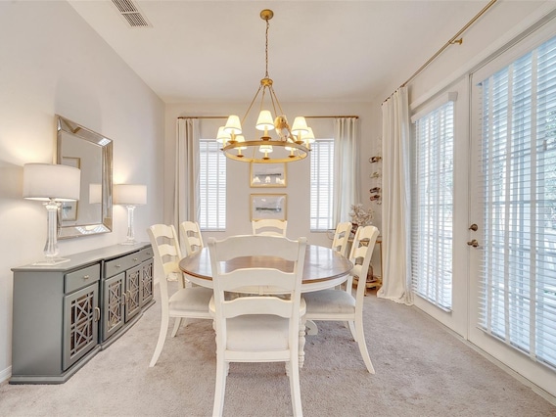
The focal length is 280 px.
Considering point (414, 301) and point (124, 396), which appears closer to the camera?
point (124, 396)

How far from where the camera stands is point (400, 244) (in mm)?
3416

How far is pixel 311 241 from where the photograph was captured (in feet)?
15.3

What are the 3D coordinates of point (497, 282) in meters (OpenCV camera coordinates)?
(1.61, 0.54, 2.16)

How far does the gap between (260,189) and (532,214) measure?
336cm

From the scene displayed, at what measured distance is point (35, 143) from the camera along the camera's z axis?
2038 mm

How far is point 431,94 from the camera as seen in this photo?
2979 mm

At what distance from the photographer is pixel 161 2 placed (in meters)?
2.34

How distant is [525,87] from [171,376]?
3018mm

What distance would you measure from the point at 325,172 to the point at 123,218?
3029 millimetres

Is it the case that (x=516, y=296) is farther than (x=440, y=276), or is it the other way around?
(x=440, y=276)

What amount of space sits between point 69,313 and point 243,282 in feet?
4.39

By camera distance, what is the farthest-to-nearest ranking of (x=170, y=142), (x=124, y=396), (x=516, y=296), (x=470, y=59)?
(x=170, y=142), (x=470, y=59), (x=516, y=296), (x=124, y=396)

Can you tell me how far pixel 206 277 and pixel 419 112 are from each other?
2.95 metres

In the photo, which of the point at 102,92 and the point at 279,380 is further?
the point at 102,92

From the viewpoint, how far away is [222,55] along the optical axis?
3182 mm

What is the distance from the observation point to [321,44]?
3.01 meters

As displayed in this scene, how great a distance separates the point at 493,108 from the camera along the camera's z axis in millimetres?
2207

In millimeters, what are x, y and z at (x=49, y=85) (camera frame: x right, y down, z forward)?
(-1811, -973, 2165)

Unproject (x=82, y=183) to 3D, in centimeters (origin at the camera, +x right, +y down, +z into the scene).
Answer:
(-182, -23, 255)

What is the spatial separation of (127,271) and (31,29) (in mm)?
2013

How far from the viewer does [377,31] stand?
9.29 feet

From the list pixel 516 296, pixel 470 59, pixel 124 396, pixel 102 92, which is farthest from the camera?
pixel 102 92
